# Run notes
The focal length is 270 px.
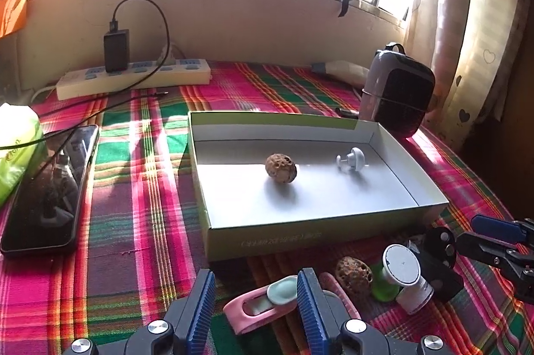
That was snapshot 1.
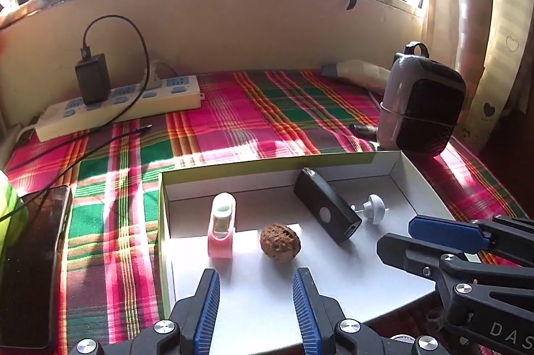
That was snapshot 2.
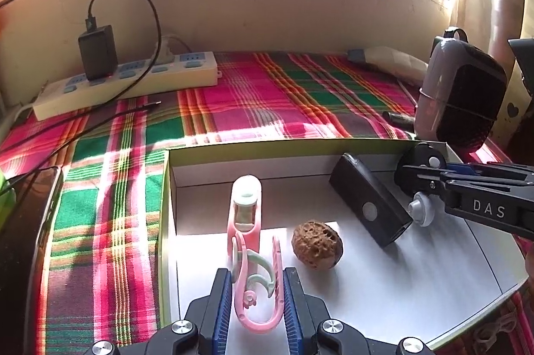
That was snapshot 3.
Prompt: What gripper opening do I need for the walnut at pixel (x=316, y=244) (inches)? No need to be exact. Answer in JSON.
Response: {"estimate_in": 1}

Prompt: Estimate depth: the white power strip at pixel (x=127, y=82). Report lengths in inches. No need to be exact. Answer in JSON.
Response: {"estimate_in": 10}

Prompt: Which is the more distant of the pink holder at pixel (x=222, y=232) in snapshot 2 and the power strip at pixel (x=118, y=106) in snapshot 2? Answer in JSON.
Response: {"estimate": "power strip"}

